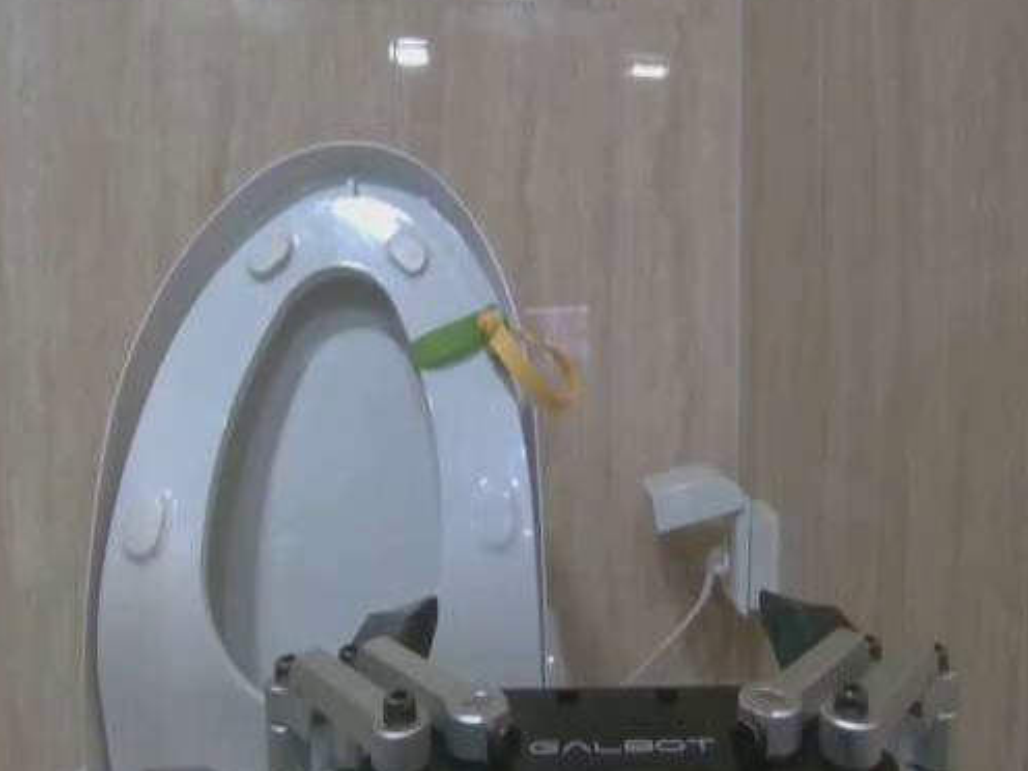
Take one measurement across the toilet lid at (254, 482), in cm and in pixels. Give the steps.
Real size ~ 36.5 cm
Edge pixels: (98, 489), (535, 471)
Apparent size = sqrt((535 - 98)**2 + (489 - 471)**2) = 437 px
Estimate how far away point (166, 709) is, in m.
0.559
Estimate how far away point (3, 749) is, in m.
0.879
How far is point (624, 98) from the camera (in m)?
0.932
